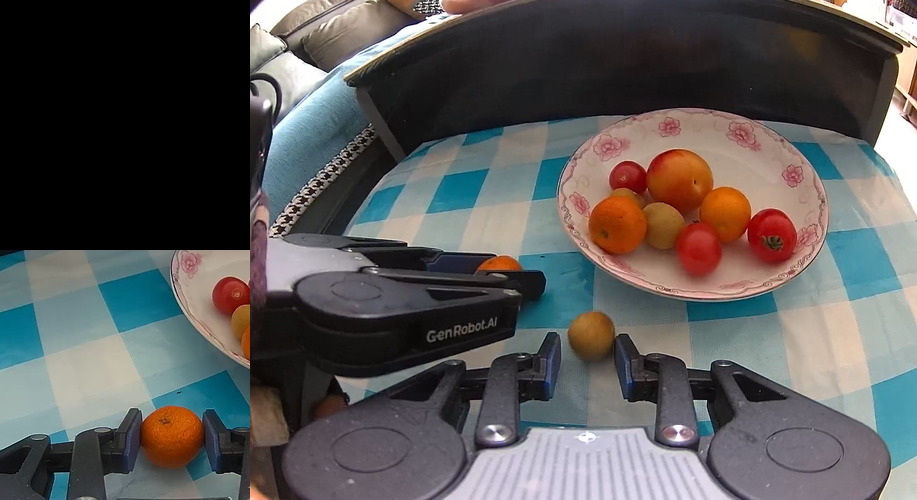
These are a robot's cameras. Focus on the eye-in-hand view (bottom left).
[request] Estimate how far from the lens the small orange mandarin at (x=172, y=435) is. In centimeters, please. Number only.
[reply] 13.4
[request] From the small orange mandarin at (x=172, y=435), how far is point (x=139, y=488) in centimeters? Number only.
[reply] 4.1
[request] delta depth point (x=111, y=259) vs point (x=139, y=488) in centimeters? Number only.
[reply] 9.8
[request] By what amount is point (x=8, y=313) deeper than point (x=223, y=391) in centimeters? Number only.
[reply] 4.0
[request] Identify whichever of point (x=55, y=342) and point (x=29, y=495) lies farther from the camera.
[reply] point (x=55, y=342)
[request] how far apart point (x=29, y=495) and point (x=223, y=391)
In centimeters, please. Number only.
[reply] 14.5
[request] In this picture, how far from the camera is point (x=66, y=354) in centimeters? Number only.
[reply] 20.0
